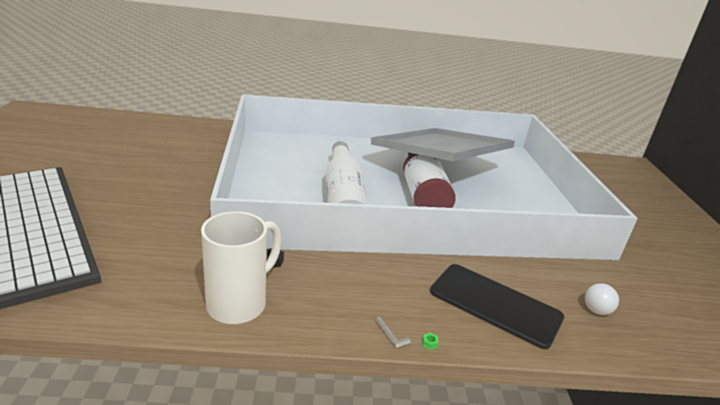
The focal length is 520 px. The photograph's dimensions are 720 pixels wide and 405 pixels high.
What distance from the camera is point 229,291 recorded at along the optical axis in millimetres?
571

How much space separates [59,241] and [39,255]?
33 mm

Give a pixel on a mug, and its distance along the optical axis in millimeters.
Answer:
[237, 265], 555 millimeters

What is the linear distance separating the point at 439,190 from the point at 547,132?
1.123 ft

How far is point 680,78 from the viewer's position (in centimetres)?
106.0

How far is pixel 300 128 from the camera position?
1058 millimetres

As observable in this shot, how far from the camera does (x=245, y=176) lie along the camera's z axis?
88.7 centimetres

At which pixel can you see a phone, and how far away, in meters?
(499,305), 0.659 meters

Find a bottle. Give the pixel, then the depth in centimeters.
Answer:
(428, 182), 80.8 centimeters

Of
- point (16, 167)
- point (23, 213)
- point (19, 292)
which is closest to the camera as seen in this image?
point (19, 292)

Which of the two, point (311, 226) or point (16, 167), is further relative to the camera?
point (16, 167)

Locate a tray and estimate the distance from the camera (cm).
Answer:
(443, 143), 94.8 cm

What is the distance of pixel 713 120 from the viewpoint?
3.140ft

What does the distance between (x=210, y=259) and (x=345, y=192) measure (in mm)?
254

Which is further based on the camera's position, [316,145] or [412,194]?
[316,145]

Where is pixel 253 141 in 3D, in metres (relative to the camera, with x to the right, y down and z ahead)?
(-0.206, -0.119, 1.010)

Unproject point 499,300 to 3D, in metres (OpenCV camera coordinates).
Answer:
(0.178, 0.125, 0.669)

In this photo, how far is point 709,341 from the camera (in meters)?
0.66

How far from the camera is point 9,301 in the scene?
0.58 meters

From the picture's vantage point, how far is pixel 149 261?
674 mm

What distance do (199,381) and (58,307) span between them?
80.8cm
